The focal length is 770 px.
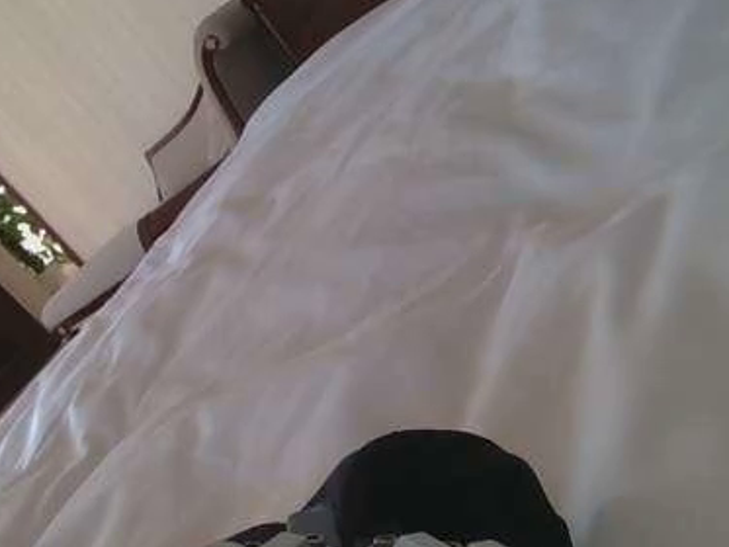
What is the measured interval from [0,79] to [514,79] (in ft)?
13.744

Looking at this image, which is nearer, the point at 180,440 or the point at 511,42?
the point at 180,440

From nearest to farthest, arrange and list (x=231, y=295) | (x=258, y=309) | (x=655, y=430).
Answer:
(x=655, y=430)
(x=258, y=309)
(x=231, y=295)

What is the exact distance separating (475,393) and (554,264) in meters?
0.071

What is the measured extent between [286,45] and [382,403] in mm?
3056

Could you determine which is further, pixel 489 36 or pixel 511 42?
pixel 489 36

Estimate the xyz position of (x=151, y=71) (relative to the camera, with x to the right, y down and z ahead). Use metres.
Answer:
(-1.072, -1.011, 3.875)

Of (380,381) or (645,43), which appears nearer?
(380,381)

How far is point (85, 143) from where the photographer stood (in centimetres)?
417.7

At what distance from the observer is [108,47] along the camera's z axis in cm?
385.5

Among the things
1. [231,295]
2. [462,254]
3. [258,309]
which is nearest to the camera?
[462,254]

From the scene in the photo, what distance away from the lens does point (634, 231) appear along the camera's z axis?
0.286m

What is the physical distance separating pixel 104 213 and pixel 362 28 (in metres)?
3.380

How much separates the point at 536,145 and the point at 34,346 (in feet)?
16.891

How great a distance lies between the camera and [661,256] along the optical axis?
25.9cm

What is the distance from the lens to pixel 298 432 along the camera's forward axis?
33.3cm

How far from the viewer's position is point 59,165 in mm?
4282

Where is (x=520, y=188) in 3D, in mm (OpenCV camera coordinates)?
(82, -44, 417)

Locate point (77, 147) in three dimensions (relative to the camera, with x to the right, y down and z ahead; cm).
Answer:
(-158.9, -69.6, 419.8)

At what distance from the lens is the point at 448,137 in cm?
53.8

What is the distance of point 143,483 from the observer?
1.275 ft

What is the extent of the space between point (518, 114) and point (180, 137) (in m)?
3.612

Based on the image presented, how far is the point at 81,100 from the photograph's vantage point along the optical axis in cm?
404.7
